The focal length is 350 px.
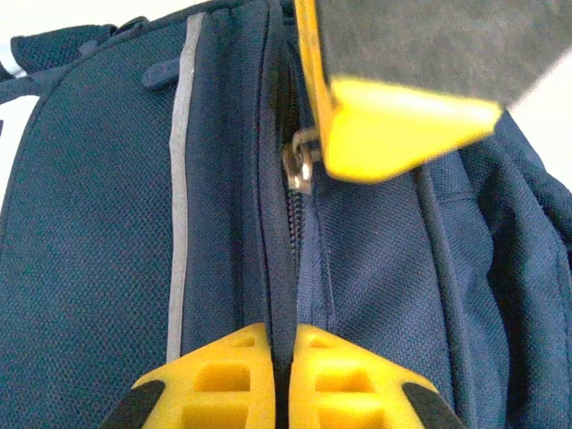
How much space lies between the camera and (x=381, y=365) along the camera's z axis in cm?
7.0

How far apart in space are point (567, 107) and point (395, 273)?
177mm

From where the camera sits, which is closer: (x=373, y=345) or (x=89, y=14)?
(x=373, y=345)

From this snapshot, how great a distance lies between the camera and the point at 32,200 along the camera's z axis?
15.3 cm

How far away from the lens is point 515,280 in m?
0.124

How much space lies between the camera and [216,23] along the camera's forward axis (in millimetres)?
148

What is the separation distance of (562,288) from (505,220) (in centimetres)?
3.0

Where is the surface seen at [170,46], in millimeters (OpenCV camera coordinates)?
(-51, -80, 162)

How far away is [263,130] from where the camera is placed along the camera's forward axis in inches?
3.61

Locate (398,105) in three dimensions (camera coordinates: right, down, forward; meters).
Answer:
(0.020, -0.019, 0.061)

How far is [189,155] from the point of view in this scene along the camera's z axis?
0.127 m

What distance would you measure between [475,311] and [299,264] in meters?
0.069

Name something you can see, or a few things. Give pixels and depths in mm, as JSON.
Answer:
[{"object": "backpack", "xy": [90, 232], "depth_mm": 138}, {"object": "grey strip", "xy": [180, 179], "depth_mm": 128}]

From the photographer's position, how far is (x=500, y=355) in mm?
121

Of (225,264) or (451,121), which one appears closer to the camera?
(451,121)

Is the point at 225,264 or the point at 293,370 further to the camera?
the point at 225,264

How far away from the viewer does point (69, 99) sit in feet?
0.562

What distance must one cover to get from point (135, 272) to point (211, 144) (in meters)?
0.054
